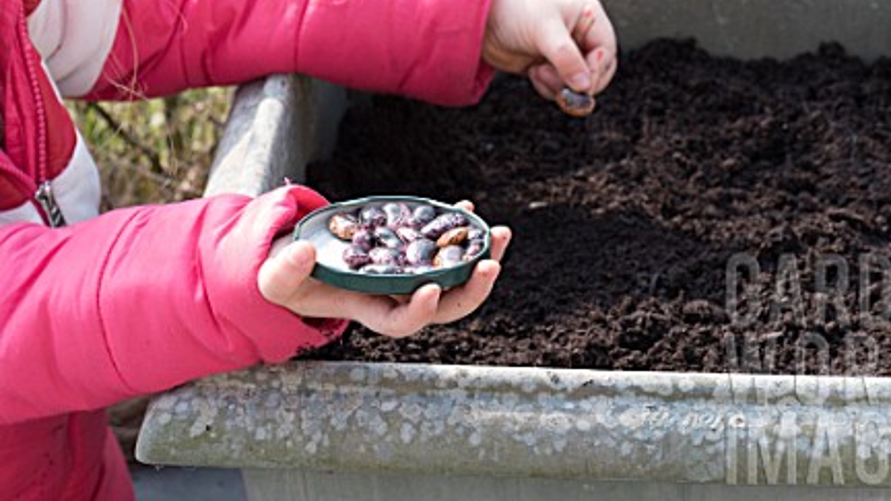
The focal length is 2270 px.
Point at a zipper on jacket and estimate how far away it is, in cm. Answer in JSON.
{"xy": [42, 145], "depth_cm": 133.0}
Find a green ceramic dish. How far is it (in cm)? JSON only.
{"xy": [380, 281], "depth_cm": 111.0}
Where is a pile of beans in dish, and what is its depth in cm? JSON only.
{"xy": [405, 238], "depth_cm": 115.3}
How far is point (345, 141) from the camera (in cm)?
153.8
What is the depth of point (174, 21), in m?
1.44
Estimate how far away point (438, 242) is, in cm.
115.0
